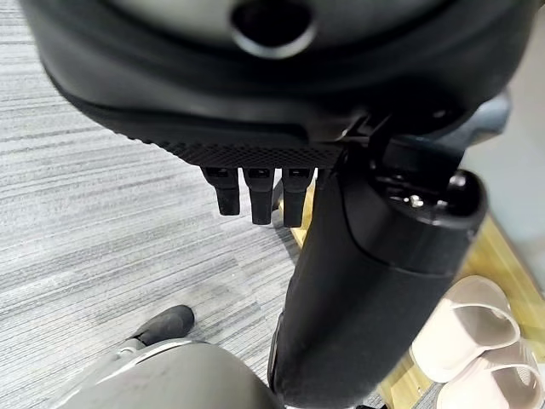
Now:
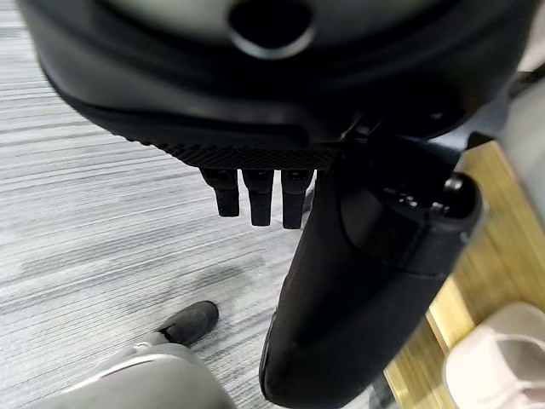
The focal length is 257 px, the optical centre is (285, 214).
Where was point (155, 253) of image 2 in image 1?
[122, 261]
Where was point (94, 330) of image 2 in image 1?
[61, 344]
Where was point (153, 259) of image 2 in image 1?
[121, 267]
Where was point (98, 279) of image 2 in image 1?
[62, 291]
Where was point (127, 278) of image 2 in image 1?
[94, 288]
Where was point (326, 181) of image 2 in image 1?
on the gripper
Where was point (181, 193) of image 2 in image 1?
[147, 199]
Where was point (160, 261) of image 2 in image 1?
[128, 268]
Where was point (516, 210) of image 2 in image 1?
hidden
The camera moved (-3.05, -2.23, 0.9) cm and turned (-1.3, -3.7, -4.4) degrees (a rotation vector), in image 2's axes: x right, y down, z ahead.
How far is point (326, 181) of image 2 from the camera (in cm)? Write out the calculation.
In image 1: it moves with the camera, so can't triangulate
Depth ≈ 6.2 cm
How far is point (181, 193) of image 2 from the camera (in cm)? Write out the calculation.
In image 1: (147, 199)
Lens distortion: small
Corrected for the turn = (147, 199) rotated by (1.3, 3.7, 4.4) degrees = (169, 184)
Disparity in x = 169 - 181 = -12 px
Pixels from centre = 169 - 285 = -116 px
Depth = (focal length × move right - pixels from centre × move ahead) / disparity = (257 × (-3.05) - (-116) × 0.9) / (-12) = (-783.85 - (-104.4)) / (-12) = -679.45 / (-12) = 56.6 cm
